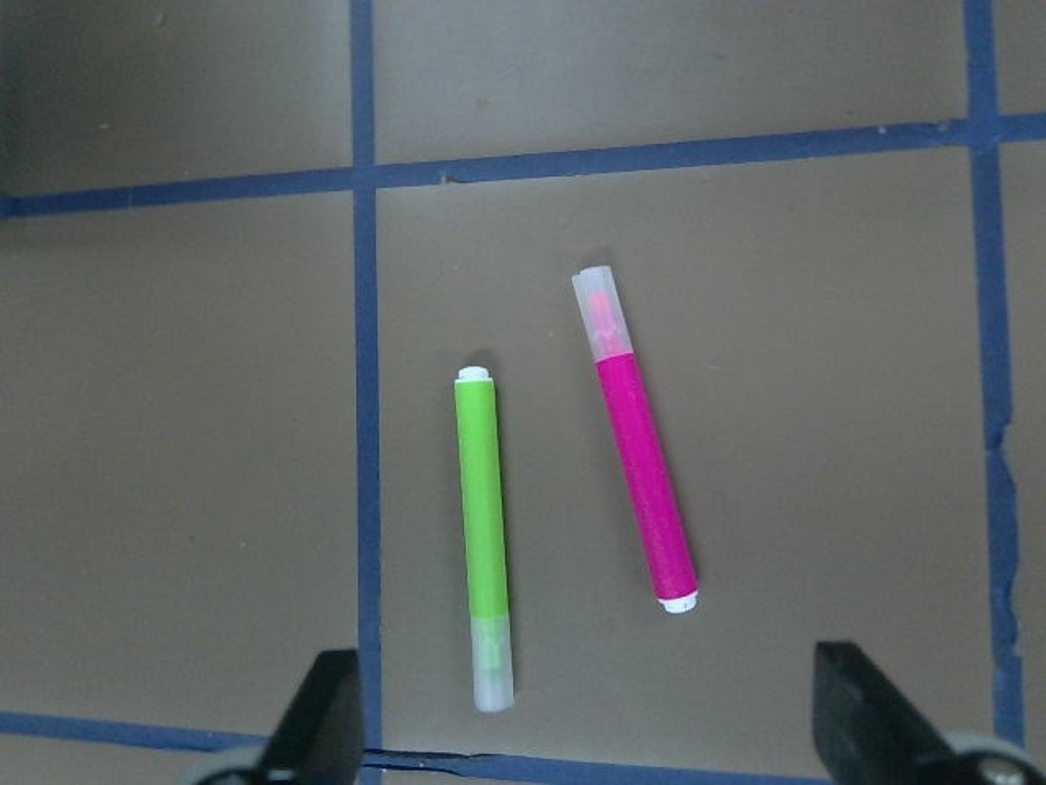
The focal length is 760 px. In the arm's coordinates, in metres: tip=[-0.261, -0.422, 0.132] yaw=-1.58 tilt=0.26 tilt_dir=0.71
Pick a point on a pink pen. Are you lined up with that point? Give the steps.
Pink pen: pixel (670, 563)
Spot straight below the gripper: (622, 570)
Error right in the picture ~ 0.018 m
Error up in the picture ~ 0.005 m
Picture right, in the arm's axes = (cos(yaw), sin(yaw)) = (cos(-1.58), sin(-1.58)) = (-0.009, -1.000)
Picture up, in the arm's axes = (-sin(yaw), cos(yaw)) = (1.000, -0.009)
Move = error right * picture right + error up * picture up = 0.018 * (-0.009, -1.000) + 0.005 * (1.000, -0.009) = (0.005, -0.018) m
New position = tip + move = (-0.261, -0.422) + (0.005, -0.018) = (-0.256, -0.440) m
Distance to move = sqrt(0.005**2 + (-0.018)**2) = 0.019 m
Lined up (within 0.02 m)? 0.019 < 0.02, so yes
